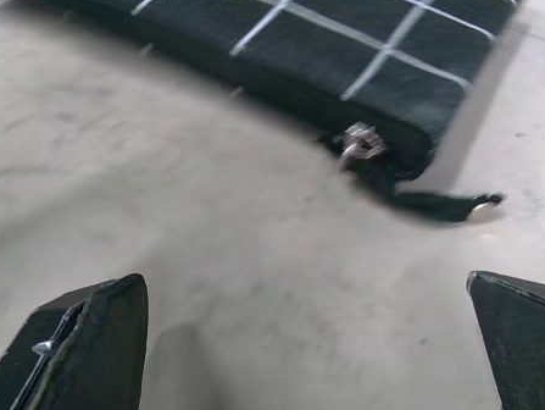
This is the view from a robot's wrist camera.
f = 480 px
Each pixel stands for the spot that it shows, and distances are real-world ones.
[request] How distant is point 213,353 from point 168,77?
[reply] 10.9 cm
[request] How far are point 122,94 and point 344,305 from each other?
[reply] 10.9 cm
[request] I want to know how far point 213,353 is from the camera.
[reply] 10.7 cm
[request] Estimate depth: point 220,260.
[reply] 12.5 cm
